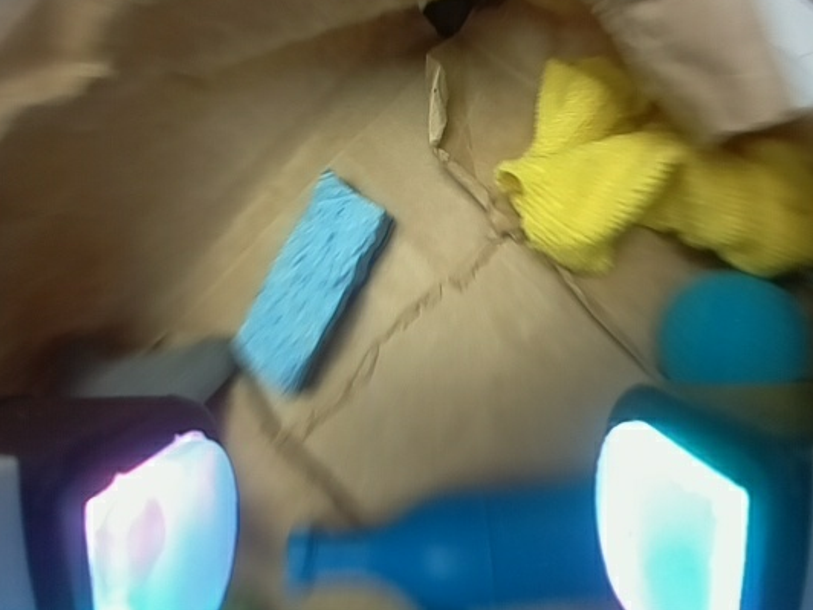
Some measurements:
> the blue sponge how wide
Report lengths in centimetres. A rough figure will do.
Around 3 cm.
> Between the blue sponge located at (310, 282) and the yellow cloth located at (654, 185), what's the distance (centimetres)? A rough figure will do.
Around 11 cm.
> The length of the blue sponge is what (centimetres)? A rough figure will do.
Around 7 cm.
